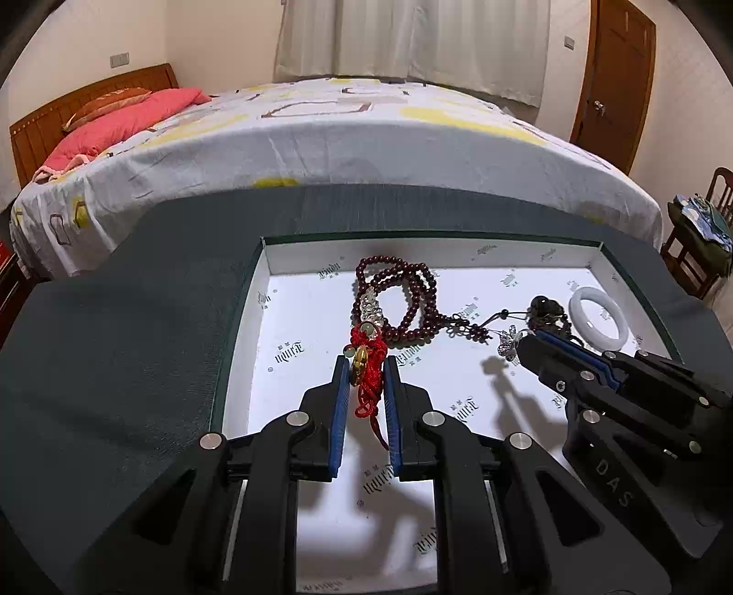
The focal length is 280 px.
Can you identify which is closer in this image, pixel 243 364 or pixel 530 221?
pixel 243 364

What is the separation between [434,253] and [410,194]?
0.167 meters

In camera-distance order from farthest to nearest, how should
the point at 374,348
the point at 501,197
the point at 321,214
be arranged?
the point at 501,197 → the point at 321,214 → the point at 374,348

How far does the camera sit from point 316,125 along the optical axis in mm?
356

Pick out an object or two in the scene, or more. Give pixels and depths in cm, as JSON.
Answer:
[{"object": "red charm", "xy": [372, 364], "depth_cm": 12.2}, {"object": "shallow white-lined green tray", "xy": [481, 250], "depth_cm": 21.6}]

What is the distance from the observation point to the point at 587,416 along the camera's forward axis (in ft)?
0.219

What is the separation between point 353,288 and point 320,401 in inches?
4.80

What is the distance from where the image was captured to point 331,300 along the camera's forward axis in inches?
7.76

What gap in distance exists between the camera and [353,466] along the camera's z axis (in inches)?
4.77

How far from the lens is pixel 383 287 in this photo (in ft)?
0.665

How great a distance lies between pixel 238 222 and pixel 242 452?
28.4 cm

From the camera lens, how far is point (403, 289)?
20.4cm

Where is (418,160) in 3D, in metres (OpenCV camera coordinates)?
(0.073, -0.195, 0.371)

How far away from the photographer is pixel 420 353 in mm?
170

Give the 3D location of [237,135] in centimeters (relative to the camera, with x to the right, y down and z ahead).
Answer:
(-20.3, -25.3, 35.9)

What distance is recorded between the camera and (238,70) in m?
1.249

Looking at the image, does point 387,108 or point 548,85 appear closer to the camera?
point 387,108

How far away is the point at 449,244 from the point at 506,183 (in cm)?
26.2
